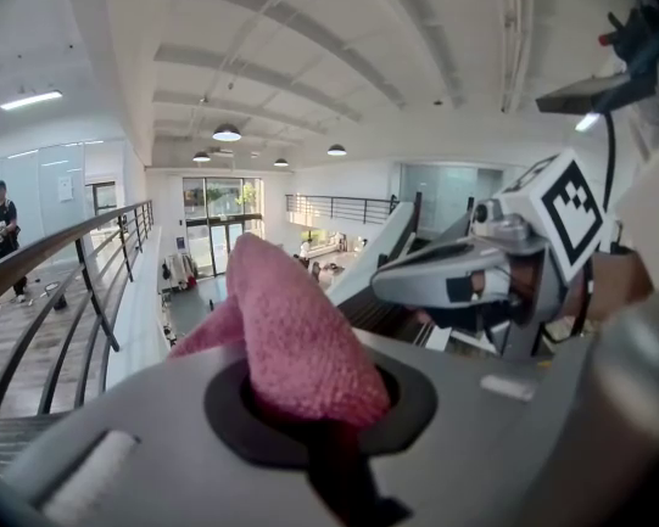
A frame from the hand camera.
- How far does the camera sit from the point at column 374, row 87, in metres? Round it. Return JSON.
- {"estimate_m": 2.7}
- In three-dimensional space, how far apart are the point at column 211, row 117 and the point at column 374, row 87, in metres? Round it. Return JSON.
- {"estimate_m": 4.4}
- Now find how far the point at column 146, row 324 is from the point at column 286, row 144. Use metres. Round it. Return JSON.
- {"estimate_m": 7.3}
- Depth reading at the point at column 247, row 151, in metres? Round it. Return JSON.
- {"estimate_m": 4.9}
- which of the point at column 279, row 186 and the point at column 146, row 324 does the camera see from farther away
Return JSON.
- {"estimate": "point at column 279, row 186"}
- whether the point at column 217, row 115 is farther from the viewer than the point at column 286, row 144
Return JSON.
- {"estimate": false}
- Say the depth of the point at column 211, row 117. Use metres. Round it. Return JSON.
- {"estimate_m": 3.5}
